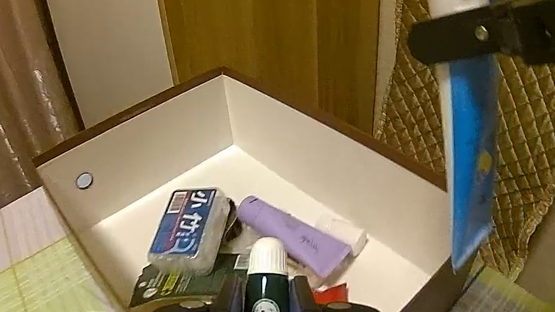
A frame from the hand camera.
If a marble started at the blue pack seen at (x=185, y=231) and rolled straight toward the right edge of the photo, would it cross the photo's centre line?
yes
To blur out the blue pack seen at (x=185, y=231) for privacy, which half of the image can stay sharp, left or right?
right
